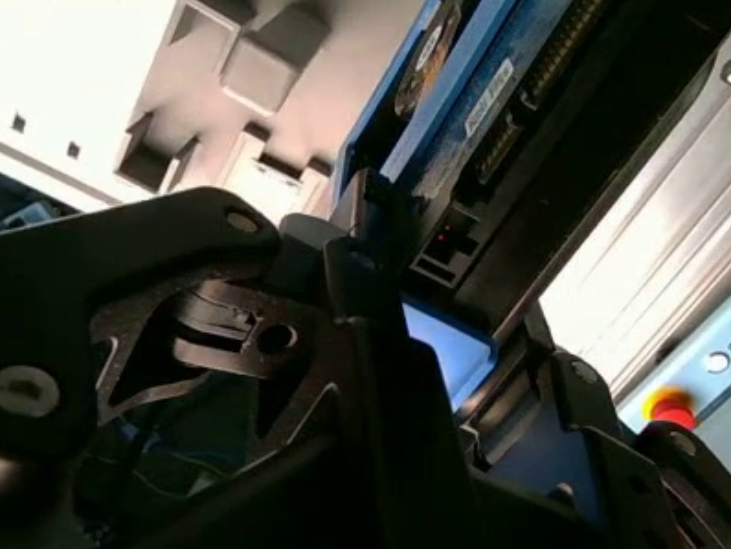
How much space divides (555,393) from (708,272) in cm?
45.4

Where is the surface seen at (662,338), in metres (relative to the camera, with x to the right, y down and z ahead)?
(0.225, 0.049, 0.545)

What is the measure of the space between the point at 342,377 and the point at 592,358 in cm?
50.2

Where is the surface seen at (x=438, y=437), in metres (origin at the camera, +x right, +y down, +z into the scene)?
(0.009, 0.019, 0.085)

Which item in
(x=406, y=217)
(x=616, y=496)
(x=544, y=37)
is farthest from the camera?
(x=406, y=217)

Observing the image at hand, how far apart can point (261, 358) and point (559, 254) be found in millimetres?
57

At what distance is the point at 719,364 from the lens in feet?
1.673

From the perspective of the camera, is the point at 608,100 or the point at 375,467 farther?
the point at 608,100

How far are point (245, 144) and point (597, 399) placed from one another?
396mm

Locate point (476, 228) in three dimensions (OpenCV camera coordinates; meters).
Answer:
(0.020, -0.008, 0.130)

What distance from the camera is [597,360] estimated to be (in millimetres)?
558

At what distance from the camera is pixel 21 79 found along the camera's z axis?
19.28 inches

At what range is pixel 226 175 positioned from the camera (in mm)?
493

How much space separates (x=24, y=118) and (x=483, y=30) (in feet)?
1.487

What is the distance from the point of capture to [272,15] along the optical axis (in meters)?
0.448

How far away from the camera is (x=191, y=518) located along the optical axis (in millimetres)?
70

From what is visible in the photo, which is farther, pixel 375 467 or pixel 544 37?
pixel 544 37

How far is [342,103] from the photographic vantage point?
0.471 metres

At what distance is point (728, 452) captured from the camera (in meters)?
0.554

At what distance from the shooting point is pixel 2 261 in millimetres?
81

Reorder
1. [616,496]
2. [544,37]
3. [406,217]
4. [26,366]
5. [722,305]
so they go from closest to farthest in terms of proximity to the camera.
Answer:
[26,366], [616,496], [544,37], [406,217], [722,305]

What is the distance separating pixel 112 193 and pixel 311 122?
0.521ft

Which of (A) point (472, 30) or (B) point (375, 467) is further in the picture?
(A) point (472, 30)
